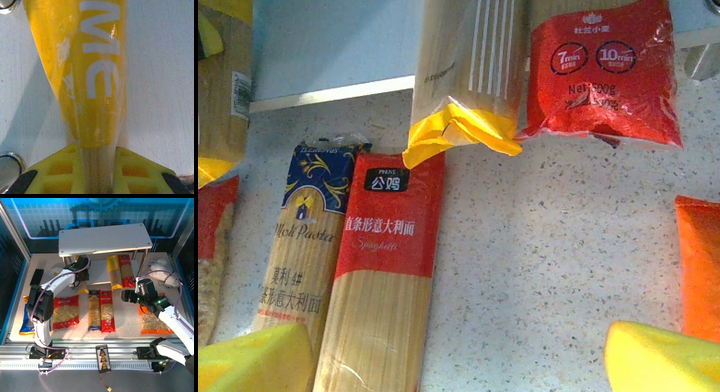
1. The worktop at (551, 259) is how far from the camera? In cm, please.
26.5
2. Which one's nearer, the blue-and-yellow pack at (307, 259) or the shelved red pack at (598, 73)?
shelved red pack
3. What's the distance to point (556, 267) from the camera position? In cm, please.
26.3
4. Using depth, how far is the loose red pack at (382, 287) from the shelved yellow pack at (469, 57)? In cm, please.
17.3
5. Distance from camera to point (394, 242): does it exceed 63 cm? (Y/N)
N
6. Find the depth of the loose red pack at (382, 287). In cm, please.
27.0
7. What distance is point (235, 378) from the camera at? In cm, please.
6.2
8. What distance separates the worktop at (551, 259) from the blue-and-yellow pack at (307, 259)? In cm, please.
19.5
